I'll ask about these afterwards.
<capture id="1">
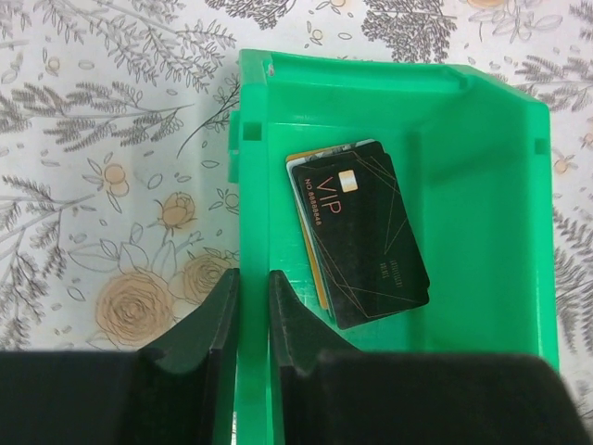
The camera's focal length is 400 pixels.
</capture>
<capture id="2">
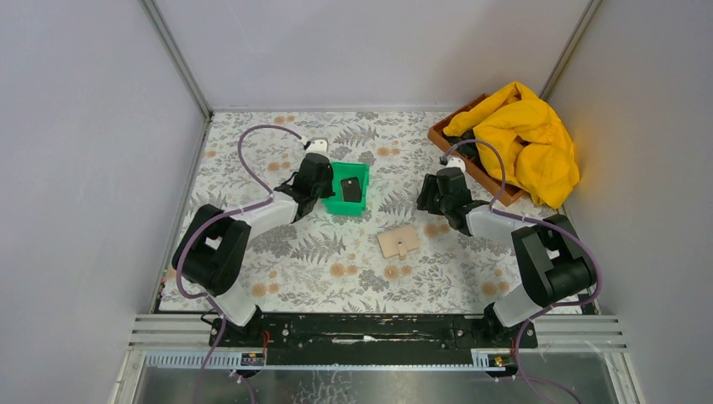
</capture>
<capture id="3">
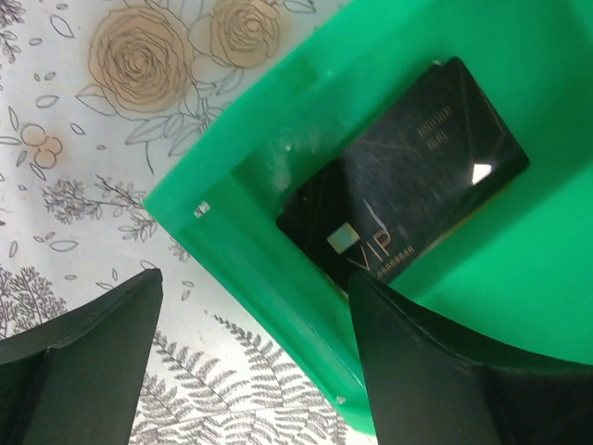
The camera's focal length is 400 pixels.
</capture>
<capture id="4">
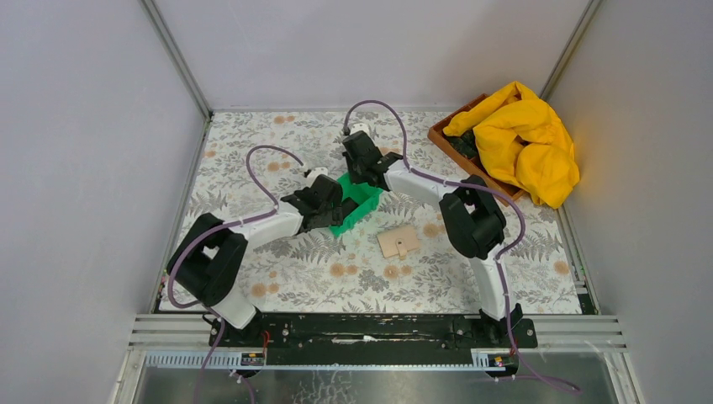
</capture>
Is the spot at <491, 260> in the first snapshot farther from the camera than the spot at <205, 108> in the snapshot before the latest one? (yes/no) Yes.
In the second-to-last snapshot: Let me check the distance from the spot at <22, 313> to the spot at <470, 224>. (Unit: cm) Approx. 19.5 centimeters.
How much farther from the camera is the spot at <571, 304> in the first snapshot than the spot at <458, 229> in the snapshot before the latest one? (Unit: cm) 8.2 centimeters.
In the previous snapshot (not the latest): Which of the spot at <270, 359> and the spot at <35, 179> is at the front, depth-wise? The spot at <35, 179>.
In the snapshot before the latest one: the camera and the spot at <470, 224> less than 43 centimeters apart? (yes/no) Yes.
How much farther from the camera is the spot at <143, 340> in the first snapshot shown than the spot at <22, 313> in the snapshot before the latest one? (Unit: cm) 3.9 centimeters.
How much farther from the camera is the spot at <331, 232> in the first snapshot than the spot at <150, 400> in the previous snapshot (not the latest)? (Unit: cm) 3.2 centimeters.
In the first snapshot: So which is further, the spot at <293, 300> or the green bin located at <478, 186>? The green bin located at <478, 186>.
